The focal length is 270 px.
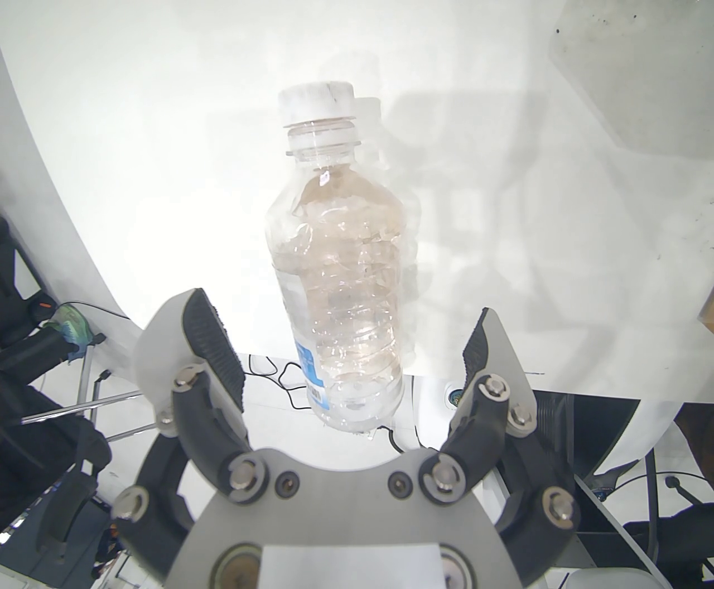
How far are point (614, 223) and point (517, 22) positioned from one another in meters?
0.107

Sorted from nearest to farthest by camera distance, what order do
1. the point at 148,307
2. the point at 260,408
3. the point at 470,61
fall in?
1. the point at 470,61
2. the point at 148,307
3. the point at 260,408

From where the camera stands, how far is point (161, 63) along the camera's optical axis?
0.438ft

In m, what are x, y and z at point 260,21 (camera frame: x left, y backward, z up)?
(0.041, -0.116, 0.130)

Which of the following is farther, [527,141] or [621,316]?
[621,316]

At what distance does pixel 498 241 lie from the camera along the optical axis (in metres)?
0.149

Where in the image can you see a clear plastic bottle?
[340, 262]

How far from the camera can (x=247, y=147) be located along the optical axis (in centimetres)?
15.0

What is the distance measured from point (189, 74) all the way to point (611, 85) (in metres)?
0.205

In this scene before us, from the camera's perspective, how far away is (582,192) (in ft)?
0.415

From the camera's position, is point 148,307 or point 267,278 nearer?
point 267,278

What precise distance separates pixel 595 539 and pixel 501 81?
0.926m

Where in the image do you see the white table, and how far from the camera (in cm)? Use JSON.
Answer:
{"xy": [530, 212], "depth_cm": 13.7}

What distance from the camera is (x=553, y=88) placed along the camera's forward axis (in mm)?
108

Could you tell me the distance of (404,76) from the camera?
11.8 centimetres

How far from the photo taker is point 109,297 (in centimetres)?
124.0

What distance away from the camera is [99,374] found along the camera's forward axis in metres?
1.638

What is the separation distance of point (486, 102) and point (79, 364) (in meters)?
2.321

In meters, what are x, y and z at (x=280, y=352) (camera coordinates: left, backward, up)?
(0.060, -0.241, -0.050)
